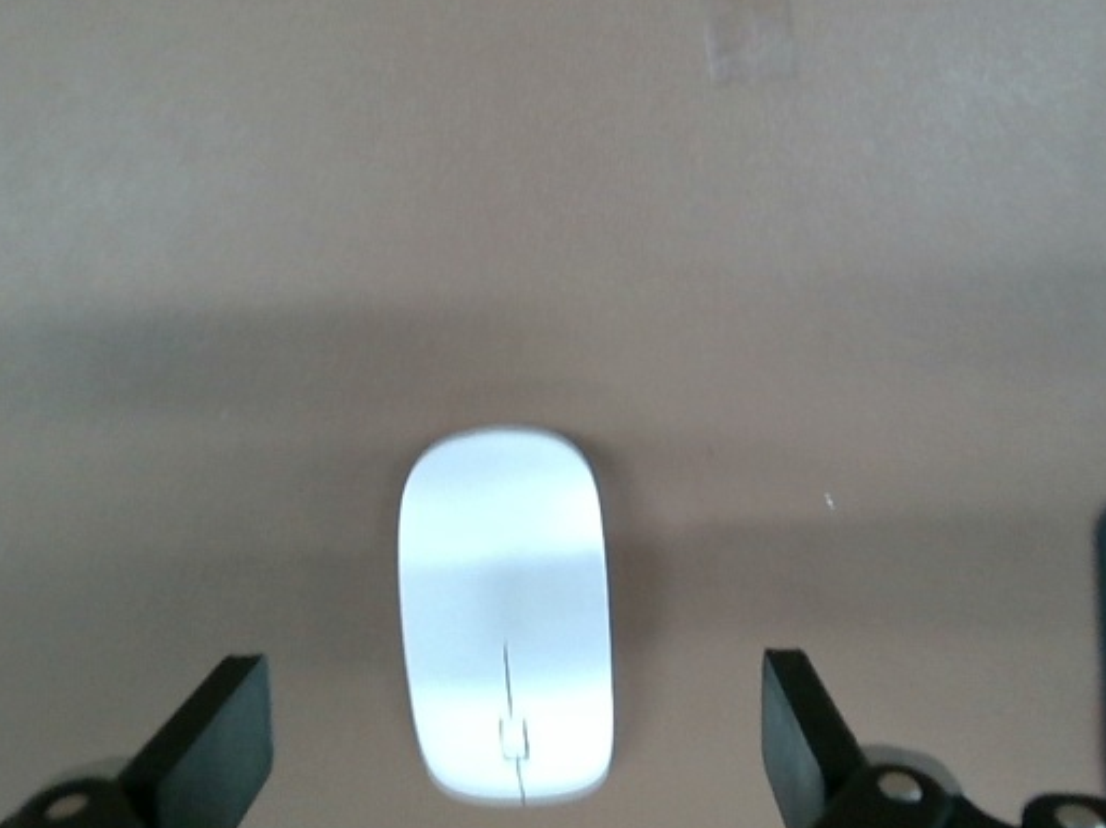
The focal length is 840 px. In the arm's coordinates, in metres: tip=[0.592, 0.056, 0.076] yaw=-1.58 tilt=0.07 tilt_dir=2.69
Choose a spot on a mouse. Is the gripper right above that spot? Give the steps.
Mouse: at (508, 611)
Spot straight below the gripper: (543, 538)
Error right in the picture ≈ -0.011 m
Error up in the picture ≈ -0.022 m
Picture right, in the arm's axes = (cos(yaw), sin(yaw)) = (cos(-1.58), sin(-1.58)) = (-0.009, -1.000)
Picture up, in the arm's axes = (-sin(yaw), cos(yaw)) = (1.000, -0.009)
Move = error right * picture right + error up * picture up = -0.011 * (-0.009, -1.000) + (-0.022) * (1.000, -0.009) = (-0.022, 0.011) m
New position = tip + move = (0.592, 0.056) + (-0.022, 0.011) = (0.570, 0.067) m
Length of the move = sqrt((-0.022)^2 + 0.011^2) = 0.025 m
Lined up (within 0.02 m)? 0.025 >= 0.02, so no
